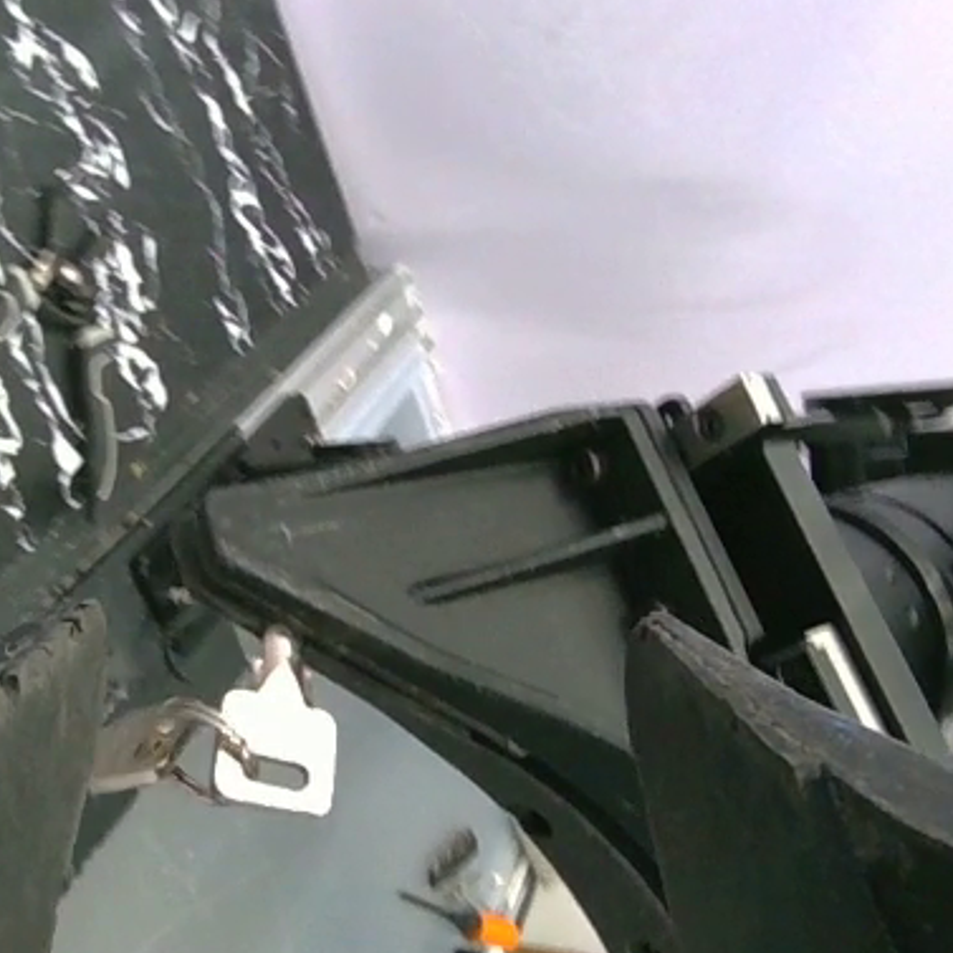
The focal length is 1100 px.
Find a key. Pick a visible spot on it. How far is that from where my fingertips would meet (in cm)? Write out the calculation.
Where the fingertips would meet: at (359, 621), depth ~ 14.9 cm
Key: at (289, 731), depth ~ 16.3 cm
Ahead = object depth - fingertip depth = 16.3 - 14.9 = 1.4 cm
Right of the fingertips ~ -1.1 cm
Down from the fingertips ~ 1.8 cm
Distance = sqrt(ahead**2 + right**2 + down**2) = sqrt(1.4**2 + (-1.1)**2 + 1.8**2) = 2.5 cm
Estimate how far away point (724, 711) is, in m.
0.103
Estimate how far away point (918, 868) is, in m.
0.068
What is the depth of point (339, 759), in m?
0.783
